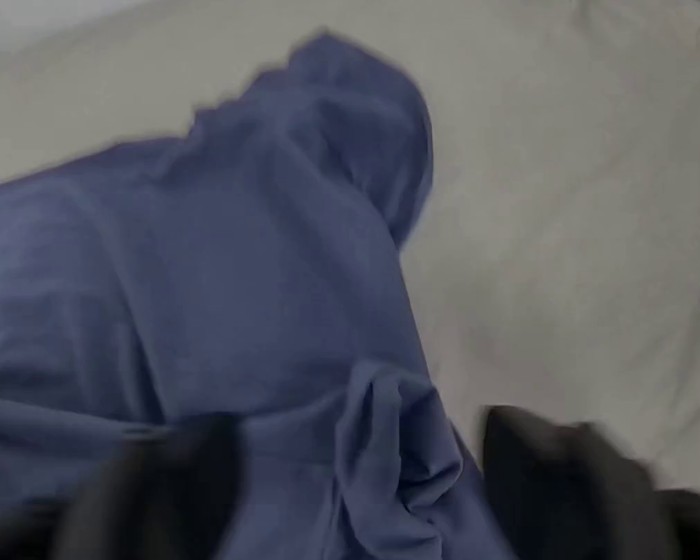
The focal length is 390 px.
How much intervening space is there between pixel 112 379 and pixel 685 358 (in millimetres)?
325

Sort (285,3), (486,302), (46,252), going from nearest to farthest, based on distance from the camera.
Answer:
(486,302) < (46,252) < (285,3)

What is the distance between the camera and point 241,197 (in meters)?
0.218

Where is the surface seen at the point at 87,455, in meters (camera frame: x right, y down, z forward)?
(-0.156, 0.108, 0.189)

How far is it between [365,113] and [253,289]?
0.125 meters

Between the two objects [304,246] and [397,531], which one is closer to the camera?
[397,531]

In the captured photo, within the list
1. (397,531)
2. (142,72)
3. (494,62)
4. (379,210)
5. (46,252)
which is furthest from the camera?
(142,72)

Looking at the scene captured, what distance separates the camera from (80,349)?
8.70 inches

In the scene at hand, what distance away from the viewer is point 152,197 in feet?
0.794

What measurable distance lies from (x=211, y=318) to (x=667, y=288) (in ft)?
0.832

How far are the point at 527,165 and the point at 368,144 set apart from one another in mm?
104

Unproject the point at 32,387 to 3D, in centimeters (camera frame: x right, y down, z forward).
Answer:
(-22.1, 8.1, 21.2)

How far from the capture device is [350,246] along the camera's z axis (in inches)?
7.38

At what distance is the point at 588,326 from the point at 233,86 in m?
0.338

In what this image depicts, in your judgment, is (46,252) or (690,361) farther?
(46,252)

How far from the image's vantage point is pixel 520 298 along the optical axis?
18.7cm

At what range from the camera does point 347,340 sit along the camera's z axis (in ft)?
0.645

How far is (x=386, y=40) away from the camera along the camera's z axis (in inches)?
13.21

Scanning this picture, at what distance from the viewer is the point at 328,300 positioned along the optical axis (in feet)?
0.626

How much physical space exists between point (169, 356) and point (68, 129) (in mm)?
319

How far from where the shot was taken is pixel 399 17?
1.195ft

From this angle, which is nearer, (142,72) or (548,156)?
(548,156)

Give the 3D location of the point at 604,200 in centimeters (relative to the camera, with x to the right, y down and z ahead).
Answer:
(15.7, -4.6, 20.6)
